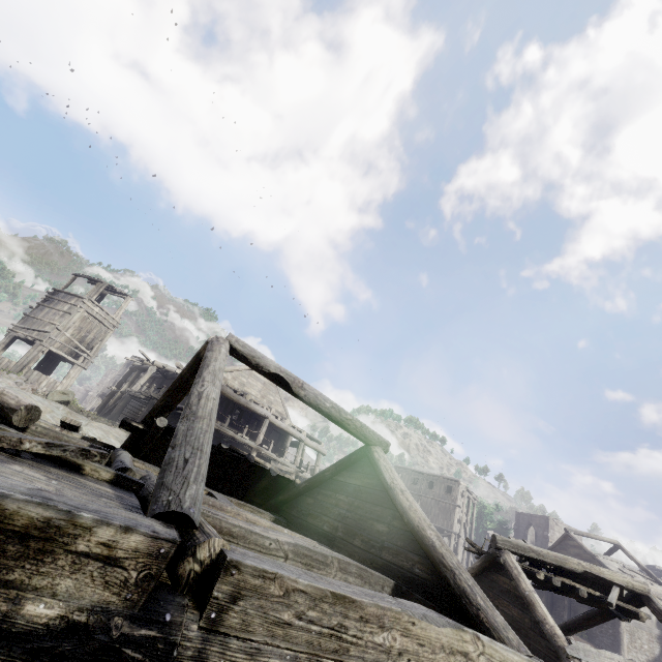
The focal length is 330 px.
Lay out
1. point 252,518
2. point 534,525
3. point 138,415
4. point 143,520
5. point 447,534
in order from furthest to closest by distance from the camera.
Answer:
point 534,525, point 447,534, point 138,415, point 252,518, point 143,520

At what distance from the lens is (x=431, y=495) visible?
41.6 meters

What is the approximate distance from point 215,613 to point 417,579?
4.66 meters

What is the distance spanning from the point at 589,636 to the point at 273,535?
38.1 metres

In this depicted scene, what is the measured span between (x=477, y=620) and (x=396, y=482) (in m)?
2.88

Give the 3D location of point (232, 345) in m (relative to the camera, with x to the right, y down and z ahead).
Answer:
(-2.25, 0.34, 7.54)

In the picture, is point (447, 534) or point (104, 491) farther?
point (447, 534)

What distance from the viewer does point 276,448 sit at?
26922mm

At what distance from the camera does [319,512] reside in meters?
8.66

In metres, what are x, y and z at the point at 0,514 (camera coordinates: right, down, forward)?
(-1.79, 1.00, 1.79)

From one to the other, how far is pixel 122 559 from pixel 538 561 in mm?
13710

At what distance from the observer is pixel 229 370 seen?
24625mm

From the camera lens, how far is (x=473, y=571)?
1207 cm

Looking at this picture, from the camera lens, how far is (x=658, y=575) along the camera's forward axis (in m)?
46.1

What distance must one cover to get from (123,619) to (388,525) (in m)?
5.81

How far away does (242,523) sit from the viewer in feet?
15.3

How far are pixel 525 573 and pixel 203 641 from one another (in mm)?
13063

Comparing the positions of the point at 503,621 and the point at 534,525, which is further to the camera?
the point at 534,525

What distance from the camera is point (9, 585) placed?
1.75 metres

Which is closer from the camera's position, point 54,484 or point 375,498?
point 54,484

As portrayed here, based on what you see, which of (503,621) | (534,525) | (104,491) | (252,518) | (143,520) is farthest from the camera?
(534,525)

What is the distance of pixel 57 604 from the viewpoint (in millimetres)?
1817

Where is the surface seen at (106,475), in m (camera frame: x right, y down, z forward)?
(-2.73, 1.75, 4.02)
